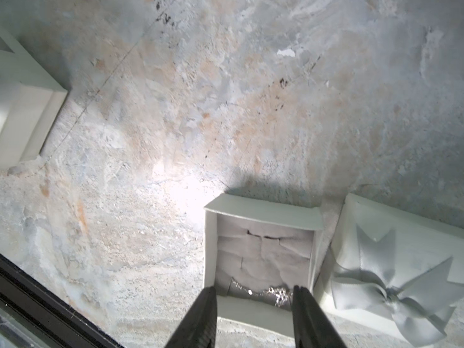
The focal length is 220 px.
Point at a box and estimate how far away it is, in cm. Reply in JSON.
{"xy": [428, 241], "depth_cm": 12.1}
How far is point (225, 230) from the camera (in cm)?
15.5
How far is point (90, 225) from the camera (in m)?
0.193
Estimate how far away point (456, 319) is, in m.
0.144
